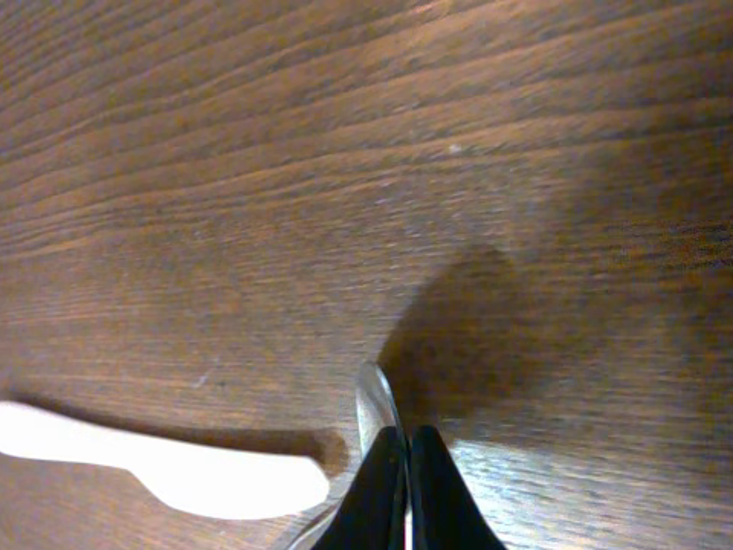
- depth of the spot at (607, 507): 8.5 cm
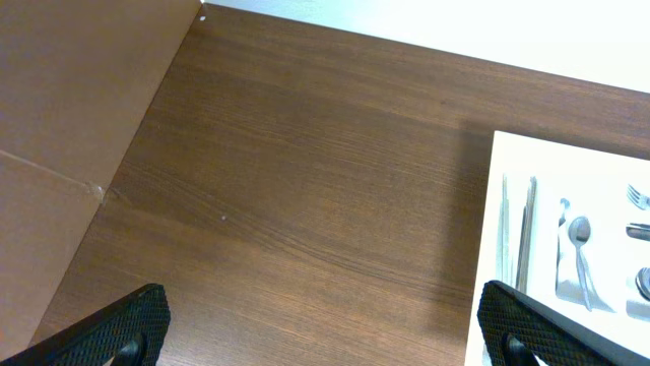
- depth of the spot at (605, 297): 42.0 cm
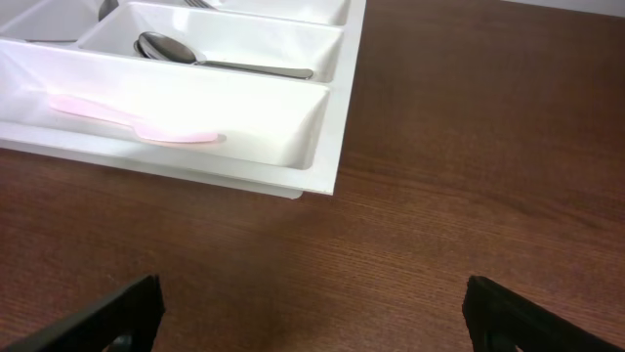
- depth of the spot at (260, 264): 22.4 cm
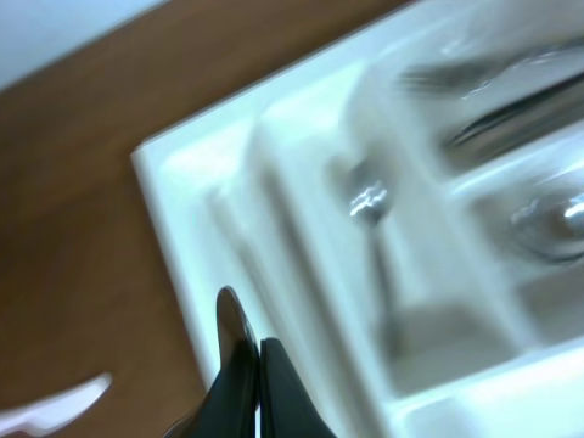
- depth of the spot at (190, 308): 25.9 cm
